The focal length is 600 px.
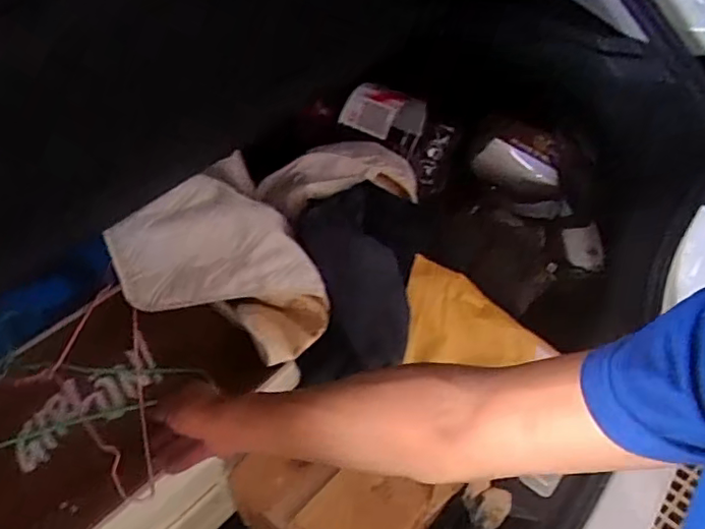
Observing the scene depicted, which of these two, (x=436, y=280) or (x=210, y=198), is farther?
(x=436, y=280)

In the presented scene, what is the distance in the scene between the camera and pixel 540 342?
89.5cm

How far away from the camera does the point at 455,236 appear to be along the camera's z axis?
1.05 metres

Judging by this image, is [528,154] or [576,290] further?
[576,290]

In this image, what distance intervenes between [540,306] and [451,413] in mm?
781

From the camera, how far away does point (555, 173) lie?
40.26 inches

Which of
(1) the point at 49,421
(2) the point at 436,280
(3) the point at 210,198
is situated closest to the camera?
(1) the point at 49,421

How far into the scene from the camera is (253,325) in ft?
2.46

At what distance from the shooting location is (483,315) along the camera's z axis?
2.916 ft

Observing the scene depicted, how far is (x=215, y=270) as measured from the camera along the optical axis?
771 mm

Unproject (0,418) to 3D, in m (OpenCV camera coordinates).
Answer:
(-0.412, 0.181, 0.703)

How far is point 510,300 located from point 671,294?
0.29 metres

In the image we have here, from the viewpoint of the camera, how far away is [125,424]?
69.9 centimetres

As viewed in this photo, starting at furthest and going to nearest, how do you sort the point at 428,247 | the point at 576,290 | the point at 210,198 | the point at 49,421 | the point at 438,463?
the point at 576,290 → the point at 428,247 → the point at 210,198 → the point at 49,421 → the point at 438,463

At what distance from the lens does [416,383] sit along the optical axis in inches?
18.36

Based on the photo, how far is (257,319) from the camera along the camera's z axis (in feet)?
2.47

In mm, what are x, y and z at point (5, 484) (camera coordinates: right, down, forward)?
(-448, 285, 775)

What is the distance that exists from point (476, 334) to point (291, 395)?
1.309 ft

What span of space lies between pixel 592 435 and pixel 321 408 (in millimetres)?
222

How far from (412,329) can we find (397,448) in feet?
1.22

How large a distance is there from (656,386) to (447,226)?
721 millimetres

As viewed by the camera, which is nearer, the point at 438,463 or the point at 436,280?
the point at 438,463

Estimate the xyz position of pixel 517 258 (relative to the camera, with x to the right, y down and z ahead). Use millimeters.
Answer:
(301, -10, 1097)
